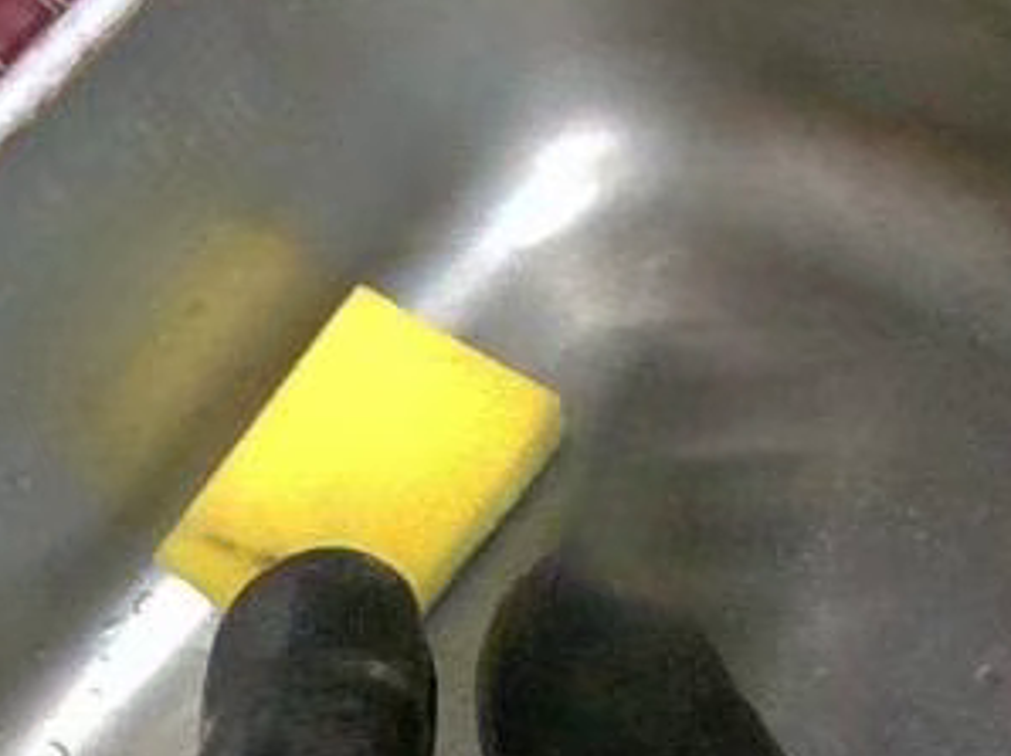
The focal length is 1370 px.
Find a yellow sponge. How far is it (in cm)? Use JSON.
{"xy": [398, 439], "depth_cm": 35.6}
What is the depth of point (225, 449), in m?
0.367
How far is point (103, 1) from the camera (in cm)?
27.8
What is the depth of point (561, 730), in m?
0.077
